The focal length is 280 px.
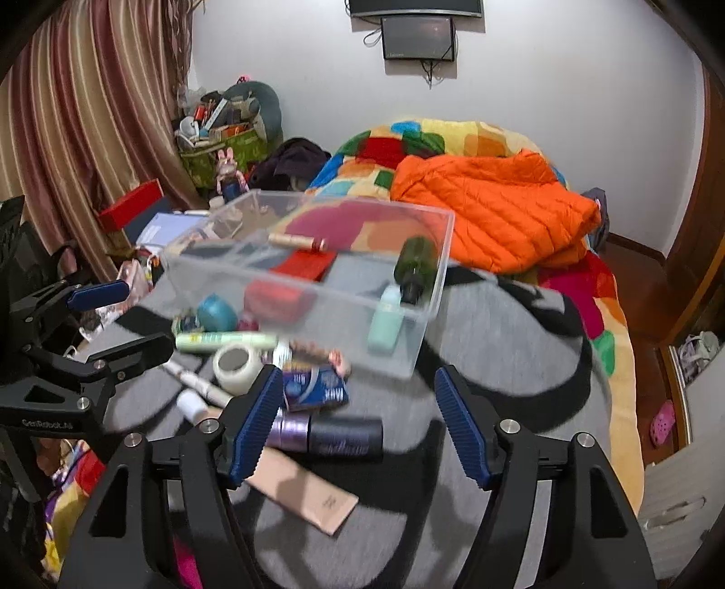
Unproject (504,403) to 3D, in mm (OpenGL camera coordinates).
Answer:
(113, -79, -182)

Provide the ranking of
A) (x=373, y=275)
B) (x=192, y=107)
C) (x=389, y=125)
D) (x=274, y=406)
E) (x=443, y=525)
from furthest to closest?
(x=192, y=107), (x=389, y=125), (x=373, y=275), (x=443, y=525), (x=274, y=406)

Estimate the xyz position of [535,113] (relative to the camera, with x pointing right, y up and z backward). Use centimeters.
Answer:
(104.8, 109.8, -110.5)

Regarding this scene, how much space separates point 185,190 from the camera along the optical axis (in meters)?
1.590

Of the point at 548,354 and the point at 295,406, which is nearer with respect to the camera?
the point at 295,406

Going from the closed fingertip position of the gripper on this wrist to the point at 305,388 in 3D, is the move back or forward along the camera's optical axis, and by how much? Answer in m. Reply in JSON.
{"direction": "forward", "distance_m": 0.048}

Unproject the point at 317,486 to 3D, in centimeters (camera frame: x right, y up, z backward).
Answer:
(-2.3, -11.0, -13.8)

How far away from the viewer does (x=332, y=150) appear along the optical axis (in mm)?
1735

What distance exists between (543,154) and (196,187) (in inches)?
83.09

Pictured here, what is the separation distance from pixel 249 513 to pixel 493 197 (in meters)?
0.588

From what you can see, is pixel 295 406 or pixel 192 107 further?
pixel 192 107

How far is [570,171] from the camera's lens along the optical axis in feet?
4.091

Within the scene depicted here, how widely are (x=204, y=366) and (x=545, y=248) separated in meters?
0.532

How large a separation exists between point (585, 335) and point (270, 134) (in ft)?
6.443

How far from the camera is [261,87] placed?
4.634 feet

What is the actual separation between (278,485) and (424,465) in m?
0.091

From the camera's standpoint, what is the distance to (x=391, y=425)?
17.8 centimetres

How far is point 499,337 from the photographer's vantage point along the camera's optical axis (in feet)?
0.745

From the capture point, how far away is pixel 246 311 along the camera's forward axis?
0.229m

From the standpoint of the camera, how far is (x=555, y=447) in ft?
0.200

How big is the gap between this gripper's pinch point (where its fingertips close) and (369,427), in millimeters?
47

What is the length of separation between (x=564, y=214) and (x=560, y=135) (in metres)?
1.391

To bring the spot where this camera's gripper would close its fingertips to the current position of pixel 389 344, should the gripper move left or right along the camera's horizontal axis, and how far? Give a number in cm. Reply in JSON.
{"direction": "right", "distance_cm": 2.1}

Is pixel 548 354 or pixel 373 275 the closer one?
pixel 548 354

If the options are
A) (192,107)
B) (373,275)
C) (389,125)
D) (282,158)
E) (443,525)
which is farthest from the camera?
(192,107)

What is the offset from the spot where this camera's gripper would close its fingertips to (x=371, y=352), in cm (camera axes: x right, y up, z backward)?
(1.0, 0.0, -7.0)

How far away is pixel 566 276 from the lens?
0.452 meters
